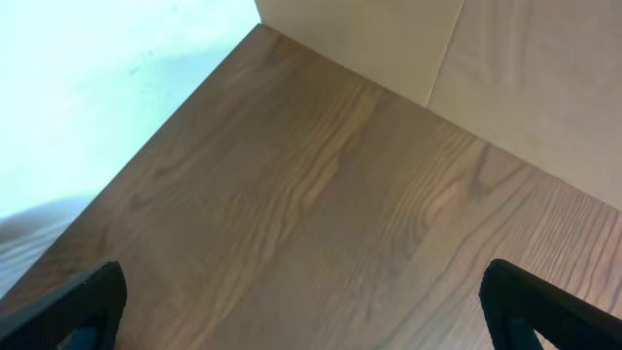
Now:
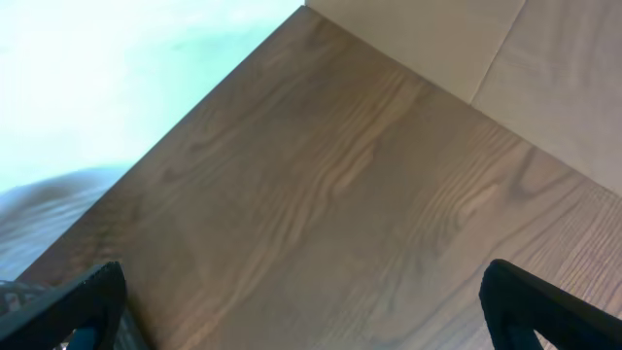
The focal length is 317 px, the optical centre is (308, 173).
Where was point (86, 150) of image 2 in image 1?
[42, 185]
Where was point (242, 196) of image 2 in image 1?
[213, 217]
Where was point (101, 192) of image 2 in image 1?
[63, 227]
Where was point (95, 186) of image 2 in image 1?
[56, 221]
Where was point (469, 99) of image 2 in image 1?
[425, 103]
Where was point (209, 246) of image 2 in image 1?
[182, 272]
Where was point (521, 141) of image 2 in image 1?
[476, 139]
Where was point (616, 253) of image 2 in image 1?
[569, 235]
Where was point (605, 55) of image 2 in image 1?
[534, 56]
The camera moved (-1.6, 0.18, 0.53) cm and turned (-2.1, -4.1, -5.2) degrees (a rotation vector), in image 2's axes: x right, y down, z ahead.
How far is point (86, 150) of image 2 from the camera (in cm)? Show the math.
In image 1: (42, 185)
Lens distortion: small
With the camera's turn undone = (42, 185) rotated by (2.1, 4.1, 5.2) degrees = (79, 151)
Disparity in x = 79 - 86 = -7 px, too small to triangulate
Depth: about 54.5 cm
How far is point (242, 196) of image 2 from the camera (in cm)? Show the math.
In image 1: (213, 217)
Lens distortion: small
With the camera's turn undone = (213, 217) rotated by (2.1, 4.1, 5.2) degrees = (235, 197)
Disparity in x = 235 - 242 = -7 px, too small to triangulate
Depth: about 57.3 cm
